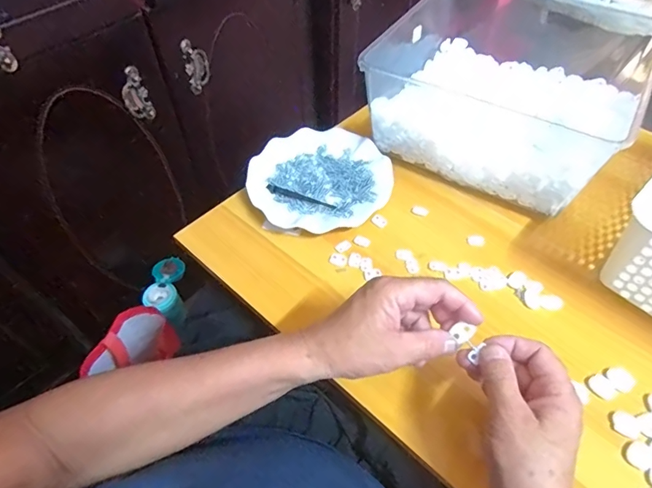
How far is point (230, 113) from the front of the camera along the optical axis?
2.744 ft

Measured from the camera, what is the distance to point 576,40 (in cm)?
101.0

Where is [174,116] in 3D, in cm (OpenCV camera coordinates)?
(-25.6, -21.5, 74.9)

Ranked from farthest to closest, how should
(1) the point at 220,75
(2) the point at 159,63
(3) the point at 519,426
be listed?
(1) the point at 220,75 → (2) the point at 159,63 → (3) the point at 519,426

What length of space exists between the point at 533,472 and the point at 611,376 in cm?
18.8

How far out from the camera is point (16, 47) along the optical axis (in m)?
0.508

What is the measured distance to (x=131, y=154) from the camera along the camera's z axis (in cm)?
72.5

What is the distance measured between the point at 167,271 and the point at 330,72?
0.529 meters

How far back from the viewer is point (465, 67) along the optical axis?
696mm

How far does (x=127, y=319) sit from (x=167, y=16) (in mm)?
495

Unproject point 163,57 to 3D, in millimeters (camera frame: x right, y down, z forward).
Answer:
(-250, -286, 683)

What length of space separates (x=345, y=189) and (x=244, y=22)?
0.392 m

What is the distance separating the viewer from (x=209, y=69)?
755 millimetres

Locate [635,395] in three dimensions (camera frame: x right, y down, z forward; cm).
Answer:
(28.7, 14.0, 41.2)

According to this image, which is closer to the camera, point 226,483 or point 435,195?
point 226,483

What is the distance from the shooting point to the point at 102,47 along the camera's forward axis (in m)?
0.603

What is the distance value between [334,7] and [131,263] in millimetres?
613

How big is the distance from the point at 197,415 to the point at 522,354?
0.263 meters

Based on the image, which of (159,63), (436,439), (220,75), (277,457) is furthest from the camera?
(220,75)

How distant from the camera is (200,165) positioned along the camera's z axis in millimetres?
839

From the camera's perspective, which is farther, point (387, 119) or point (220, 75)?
point (220, 75)

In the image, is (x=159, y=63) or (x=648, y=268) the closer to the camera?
(x=648, y=268)

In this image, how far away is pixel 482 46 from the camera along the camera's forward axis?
1.258 metres
